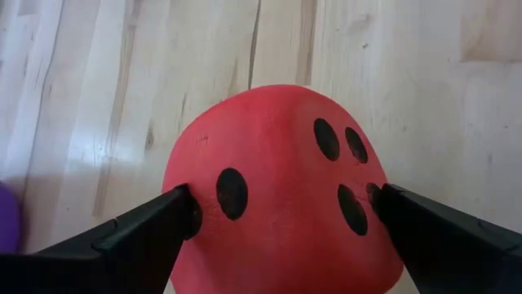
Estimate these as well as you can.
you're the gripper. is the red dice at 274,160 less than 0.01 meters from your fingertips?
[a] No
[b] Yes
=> [a]
